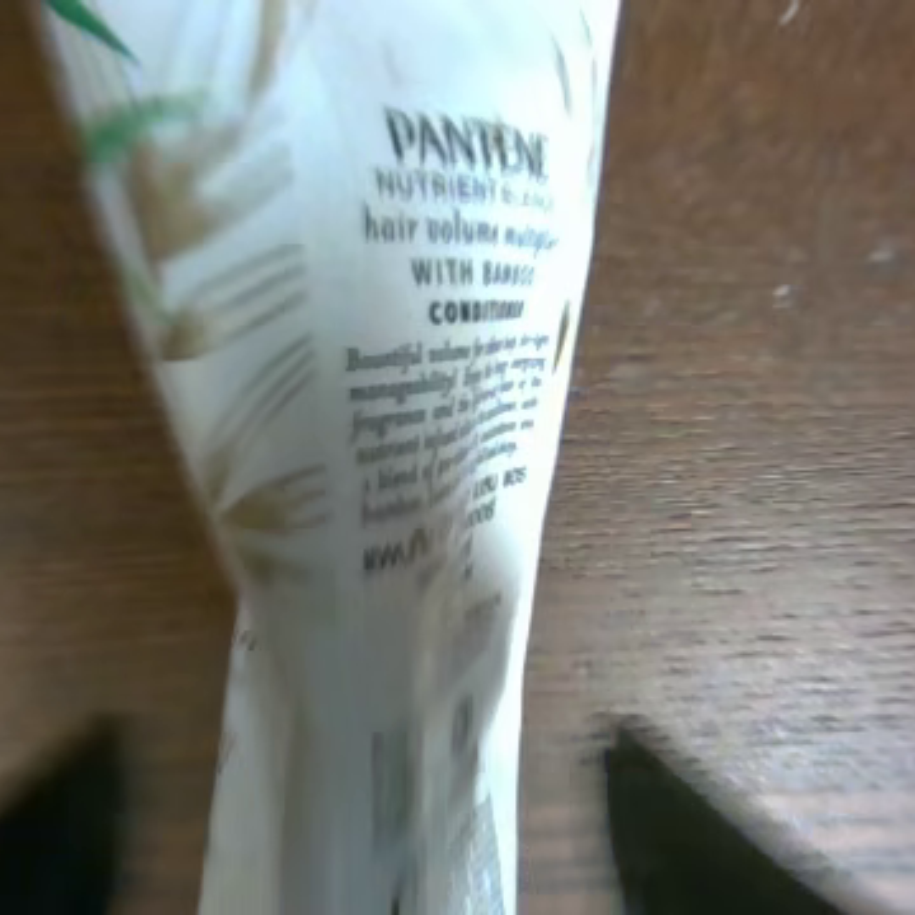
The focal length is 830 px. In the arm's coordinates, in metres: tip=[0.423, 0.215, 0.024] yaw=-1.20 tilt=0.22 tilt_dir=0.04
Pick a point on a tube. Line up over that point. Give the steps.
Tube: pixel (341, 143)
Spot straight below the gripper: (343, 640)
Error right in the image ≈ -0.002 m
Error up in the image ≈ 0.065 m
Image right, in the arm's axes = (cos(yaw), sin(yaw)) = (cos(-1.20), sin(-1.20)) = (0.362, -0.932)
Image up, in the arm's axes = (-sin(yaw), cos(yaw)) = (0.932, 0.362)
Move = error right × image right + error up × image up = -0.002 × (0.362, -0.932) + 0.065 × (0.932, 0.362) = (0.060, 0.025) m
Goal = tip + move = (0.423, 0.215) + (0.060, 0.025) = (0.483, 0.240) m
Distance to move = √(0.060² + 0.025²) = 0.065 m
Lined up to begin with (within 0.02 m)? 0.065 ≥ 0.02, so no
